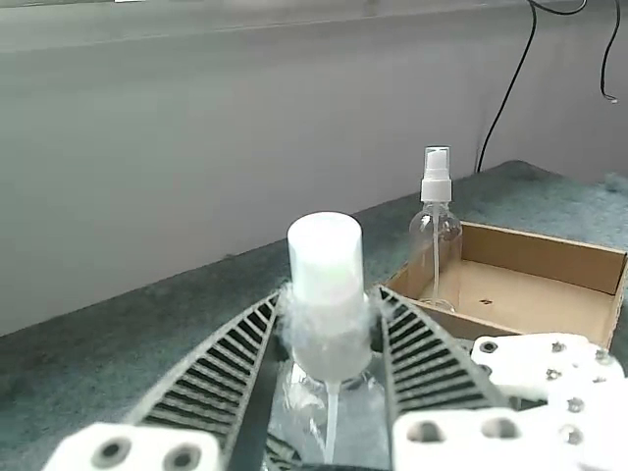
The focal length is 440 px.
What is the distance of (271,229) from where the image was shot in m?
0.64

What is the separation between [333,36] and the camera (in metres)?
0.57

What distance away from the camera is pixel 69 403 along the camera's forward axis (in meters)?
0.40

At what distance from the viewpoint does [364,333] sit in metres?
0.12

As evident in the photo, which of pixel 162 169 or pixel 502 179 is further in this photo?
pixel 502 179

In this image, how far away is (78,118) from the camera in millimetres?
459

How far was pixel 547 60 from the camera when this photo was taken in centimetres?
79.1

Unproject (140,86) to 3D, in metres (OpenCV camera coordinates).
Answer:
(-0.186, -0.160, 0.477)

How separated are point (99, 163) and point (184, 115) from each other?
108 millimetres

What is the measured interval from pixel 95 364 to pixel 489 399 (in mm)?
450

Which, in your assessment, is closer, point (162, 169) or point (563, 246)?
point (563, 246)

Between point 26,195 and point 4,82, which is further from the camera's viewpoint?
point 26,195

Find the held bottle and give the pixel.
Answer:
(330,417)

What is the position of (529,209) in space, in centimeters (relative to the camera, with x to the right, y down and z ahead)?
(33.2, -4.0, 68.5)

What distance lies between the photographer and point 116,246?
1.748ft

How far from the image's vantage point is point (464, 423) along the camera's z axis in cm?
7.7

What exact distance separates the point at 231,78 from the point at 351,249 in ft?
1.52

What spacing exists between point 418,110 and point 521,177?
25.3cm
